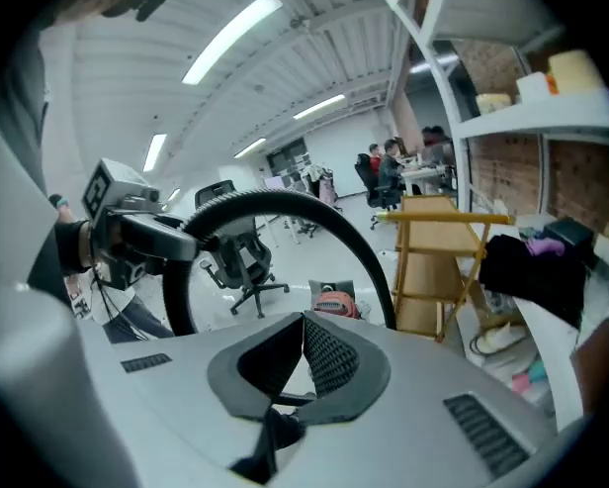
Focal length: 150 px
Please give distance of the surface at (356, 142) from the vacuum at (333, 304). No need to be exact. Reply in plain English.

It comes to 5.2 m.

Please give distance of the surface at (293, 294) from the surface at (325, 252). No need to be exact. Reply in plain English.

It comes to 0.8 m.

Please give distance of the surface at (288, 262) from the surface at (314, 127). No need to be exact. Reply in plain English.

It comes to 4.5 m.

